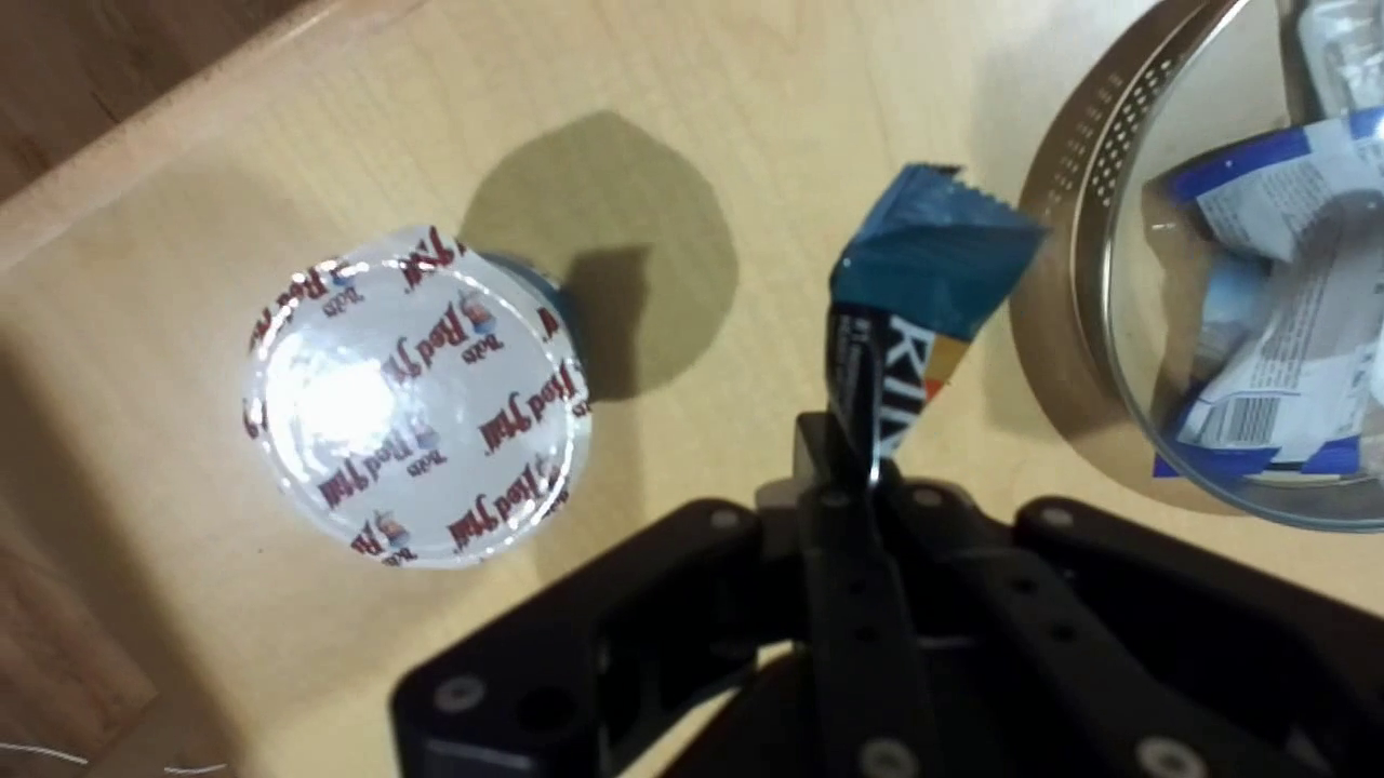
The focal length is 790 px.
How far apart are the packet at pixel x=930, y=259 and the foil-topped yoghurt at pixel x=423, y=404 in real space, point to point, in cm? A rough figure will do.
roughly 15 centimetres

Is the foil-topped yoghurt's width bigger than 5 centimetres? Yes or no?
yes

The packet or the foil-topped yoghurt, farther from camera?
the foil-topped yoghurt

